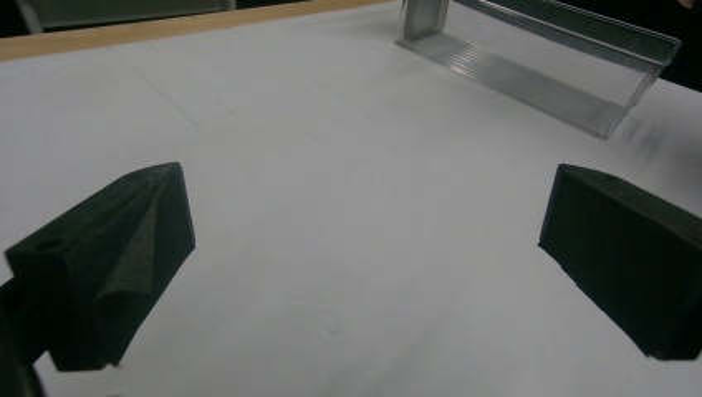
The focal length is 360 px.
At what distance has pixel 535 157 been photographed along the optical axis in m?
0.40

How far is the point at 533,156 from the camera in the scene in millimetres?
399

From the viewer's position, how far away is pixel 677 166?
1.389 ft

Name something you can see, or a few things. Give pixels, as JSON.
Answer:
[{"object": "case", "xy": [424, 19]}, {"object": "tray", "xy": [537, 78]}]
